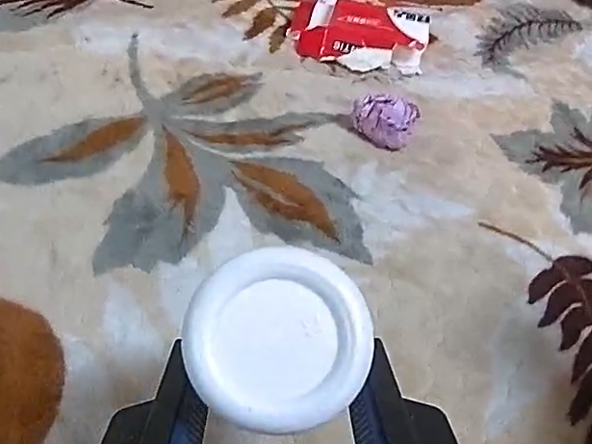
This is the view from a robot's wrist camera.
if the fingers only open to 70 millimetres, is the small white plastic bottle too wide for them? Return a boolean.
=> False
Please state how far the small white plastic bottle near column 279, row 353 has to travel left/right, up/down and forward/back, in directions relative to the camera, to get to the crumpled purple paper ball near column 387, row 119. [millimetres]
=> 52 to the right, 66 up and 184 forward
